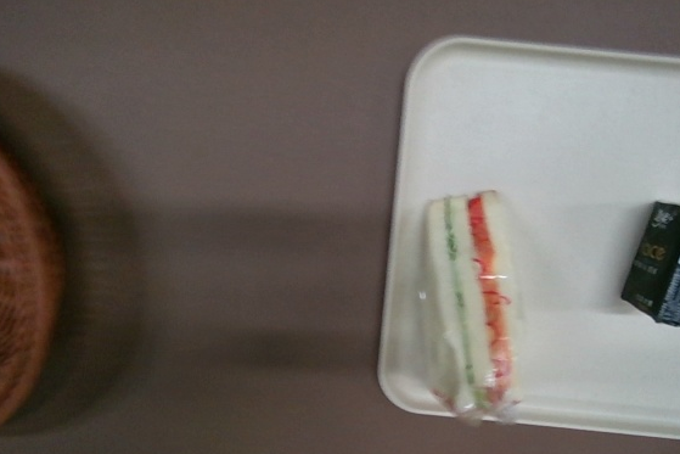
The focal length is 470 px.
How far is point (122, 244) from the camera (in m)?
0.352
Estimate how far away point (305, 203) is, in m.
0.340
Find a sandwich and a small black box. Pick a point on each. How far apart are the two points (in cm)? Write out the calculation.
Sandwich: pixel (473, 304), depth ≈ 28.6 cm
Small black box: pixel (679, 262), depth ≈ 29.2 cm
Offset in the image plane ≈ 13.2 cm
Depth offset = 29.2 - 28.6 = 0.6 cm
Straight-line distance = sqrt(offset in the image plane^2 + depth offset^2) = sqrt(13.2^2 + 0.6^2) = 13.2 cm
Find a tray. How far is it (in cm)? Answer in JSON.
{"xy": [582, 112], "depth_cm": 31.6}
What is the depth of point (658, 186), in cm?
32.6
